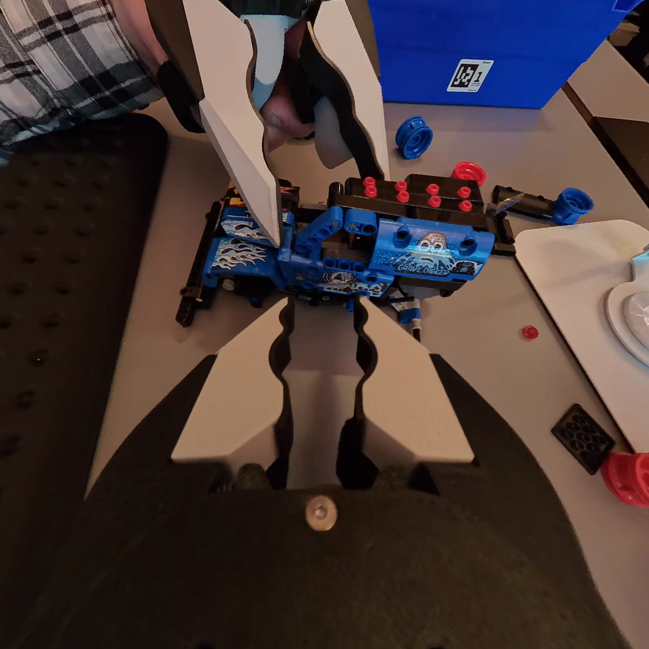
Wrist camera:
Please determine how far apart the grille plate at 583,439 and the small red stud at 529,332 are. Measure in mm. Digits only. 77
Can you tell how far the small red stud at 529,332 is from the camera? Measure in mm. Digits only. 210
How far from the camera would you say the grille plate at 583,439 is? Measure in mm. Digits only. 181
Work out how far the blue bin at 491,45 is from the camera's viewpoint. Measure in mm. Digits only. 281
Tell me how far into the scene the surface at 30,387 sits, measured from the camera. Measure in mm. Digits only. 139
